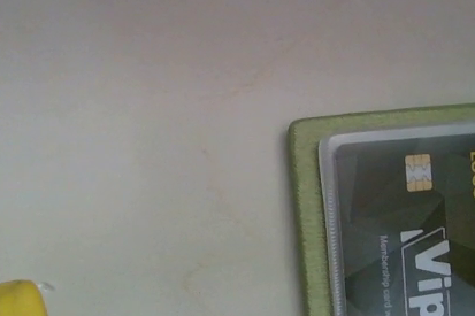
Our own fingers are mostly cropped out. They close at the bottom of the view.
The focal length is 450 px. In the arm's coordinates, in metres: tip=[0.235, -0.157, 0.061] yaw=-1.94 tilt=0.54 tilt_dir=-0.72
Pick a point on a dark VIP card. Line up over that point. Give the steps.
Dark VIP card: pixel (413, 201)
Spot straight below the gripper: (237, 256)
Error right in the picture ≈ 0.052 m
Error up in the picture ≈ 0.017 m
Picture right, in the arm's axes = (cos(yaw), sin(yaw)) = (cos(-1.94), sin(-1.94)) = (-0.361, -0.933)
Picture up, in the arm's axes = (-sin(yaw), cos(yaw)) = (0.933, -0.361)
Move = error right * picture right + error up * picture up = 0.052 * (-0.361, -0.933) + 0.017 * (0.933, -0.361) = (-0.003, -0.055) m
New position = tip + move = (0.235, -0.157) + (-0.003, -0.055) = (0.232, -0.212) m
Length of the move = sqrt((-0.003)^2 + (-0.055)^2) = 0.055 m
Already lined up (within 0.02 m)? 0.055 >= 0.02, so no
